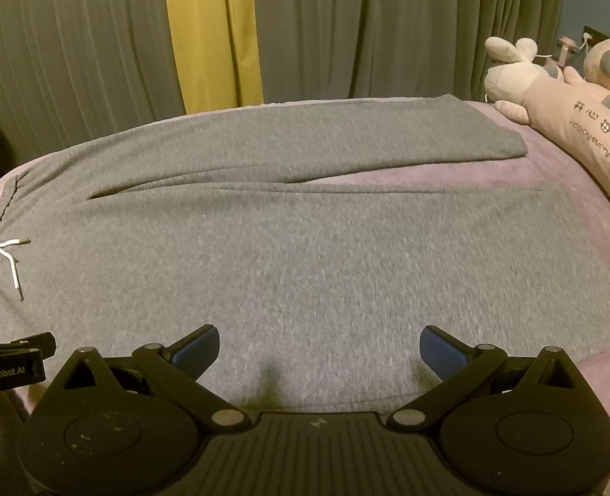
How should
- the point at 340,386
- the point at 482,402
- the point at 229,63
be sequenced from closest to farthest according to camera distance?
the point at 482,402, the point at 340,386, the point at 229,63

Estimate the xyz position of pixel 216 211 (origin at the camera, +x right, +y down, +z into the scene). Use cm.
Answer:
(-8.3, -3.4, 27.9)

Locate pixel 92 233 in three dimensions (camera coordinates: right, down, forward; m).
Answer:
(-0.228, -0.017, 0.274)

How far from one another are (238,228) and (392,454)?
238 mm

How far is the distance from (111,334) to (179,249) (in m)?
0.095

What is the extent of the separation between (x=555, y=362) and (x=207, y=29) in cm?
101.3

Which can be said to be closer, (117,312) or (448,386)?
(448,386)

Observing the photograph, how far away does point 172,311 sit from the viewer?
212 mm

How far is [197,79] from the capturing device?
83.1cm

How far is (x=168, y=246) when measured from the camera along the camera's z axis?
25.5 centimetres

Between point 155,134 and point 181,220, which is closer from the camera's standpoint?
point 181,220

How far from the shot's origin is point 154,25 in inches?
29.44

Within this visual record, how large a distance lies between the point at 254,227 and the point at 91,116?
1330mm

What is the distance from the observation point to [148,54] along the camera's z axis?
82.7cm

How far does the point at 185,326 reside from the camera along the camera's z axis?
0.203 m

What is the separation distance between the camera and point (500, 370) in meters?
0.072

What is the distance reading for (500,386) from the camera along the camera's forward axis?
0.236 feet

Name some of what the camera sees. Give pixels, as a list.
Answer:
- plush pillow (582, 141)
- grey pants (314, 257)
